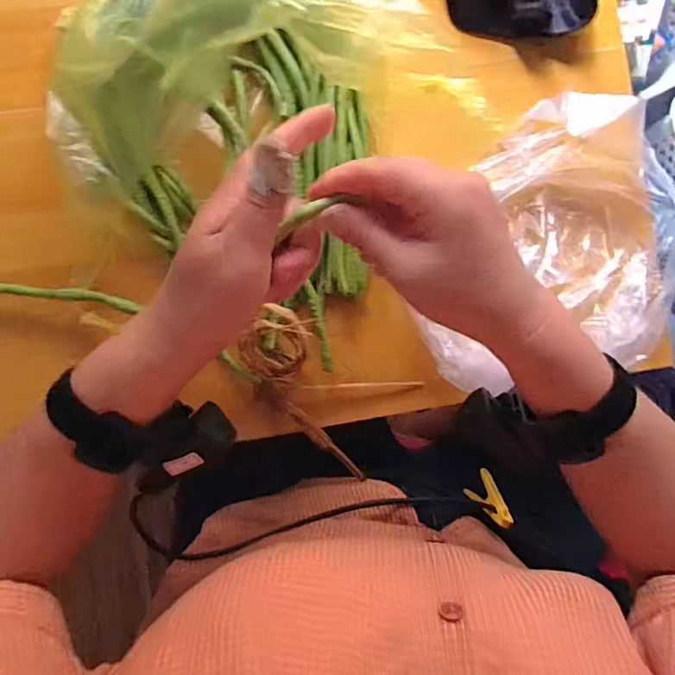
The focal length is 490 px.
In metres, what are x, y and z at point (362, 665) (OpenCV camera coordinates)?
(0.012, 0.155, 0.233)

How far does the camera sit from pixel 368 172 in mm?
256

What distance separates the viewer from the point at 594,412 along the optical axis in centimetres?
28.0

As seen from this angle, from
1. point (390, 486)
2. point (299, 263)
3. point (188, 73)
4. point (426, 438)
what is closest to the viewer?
point (299, 263)

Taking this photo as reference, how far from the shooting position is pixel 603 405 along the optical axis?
280 mm

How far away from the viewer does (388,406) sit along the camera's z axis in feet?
1.425

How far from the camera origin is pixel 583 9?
0.436 metres

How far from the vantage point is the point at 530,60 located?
0.448 m

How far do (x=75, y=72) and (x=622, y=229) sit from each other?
46.4cm

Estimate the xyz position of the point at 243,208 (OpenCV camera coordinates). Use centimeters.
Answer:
(-4.6, -6.4, 24.4)

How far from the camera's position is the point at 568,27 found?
446 mm

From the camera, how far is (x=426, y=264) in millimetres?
259

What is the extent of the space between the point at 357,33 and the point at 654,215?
331 mm

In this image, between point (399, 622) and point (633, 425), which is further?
point (633, 425)

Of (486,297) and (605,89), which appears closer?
(486,297)

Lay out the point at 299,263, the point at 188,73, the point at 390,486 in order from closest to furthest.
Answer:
the point at 299,263 < the point at 188,73 < the point at 390,486

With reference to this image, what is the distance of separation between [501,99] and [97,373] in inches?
16.32

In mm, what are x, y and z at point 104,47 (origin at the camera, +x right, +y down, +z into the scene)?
(-168, -209, 356)

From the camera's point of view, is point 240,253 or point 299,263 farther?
point 299,263

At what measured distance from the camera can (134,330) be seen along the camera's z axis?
0.881ft

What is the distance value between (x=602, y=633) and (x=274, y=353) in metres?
0.285

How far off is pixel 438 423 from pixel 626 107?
33.1 centimetres

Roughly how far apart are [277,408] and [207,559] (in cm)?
13.4
